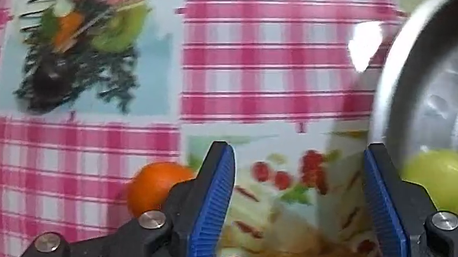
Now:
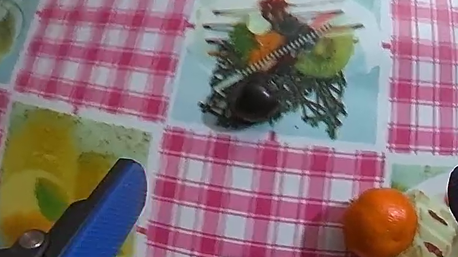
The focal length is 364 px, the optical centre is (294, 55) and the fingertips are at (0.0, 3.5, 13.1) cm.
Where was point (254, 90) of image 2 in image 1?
[43, 72]
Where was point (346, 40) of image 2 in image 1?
[140, 10]
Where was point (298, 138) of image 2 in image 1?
[93, 115]
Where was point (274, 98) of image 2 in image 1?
[63, 77]
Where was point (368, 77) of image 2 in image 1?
[160, 46]
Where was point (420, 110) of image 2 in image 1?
[218, 75]
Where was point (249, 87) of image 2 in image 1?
[40, 69]
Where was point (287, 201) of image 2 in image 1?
[89, 180]
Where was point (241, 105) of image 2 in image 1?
[35, 86]
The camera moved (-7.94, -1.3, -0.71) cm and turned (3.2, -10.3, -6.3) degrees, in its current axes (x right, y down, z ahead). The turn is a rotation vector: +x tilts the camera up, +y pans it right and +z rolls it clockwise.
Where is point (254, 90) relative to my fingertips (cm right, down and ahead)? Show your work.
In image 1: (43, 72)
Lens distortion: too large to triangulate
Depth ≈ 18.0 cm
Right of the camera = (x − centre x) × depth / focal length = (254 − 294) × 18.0 / 364 = -2.0 cm
Down from the camera = (y − centre y) × depth / focal length = (90 − 55) × 18.0 / 364 = 1.7 cm
Offset = (right, down, depth) − fingertips = (-2.0, 1.7, 18.0) − (0.0, 3.5, 13.1) = (-2.0, -1.8, 4.9) cm
If I closed now, would that point be between the fingertips? no
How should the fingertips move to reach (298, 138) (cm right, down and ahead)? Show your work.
In image 1: (93, 115)
Lens distortion: too large to triangulate
Depth ≈ 19.2 cm
Right of the camera = (x − centre x) × depth / focal length = (298 − 294) × 19.2 / 364 = 0.2 cm
Down from the camera = (y − centre y) × depth / focal length = (138 − 55) × 19.2 / 364 = 4.4 cm
Offset = (right, down, depth) − fingertips = (0.2, 4.4, 19.2) − (0.0, 3.5, 13.1) = (0.2, 0.9, 6.1) cm
If I closed now, would that point be between the fingertips? no
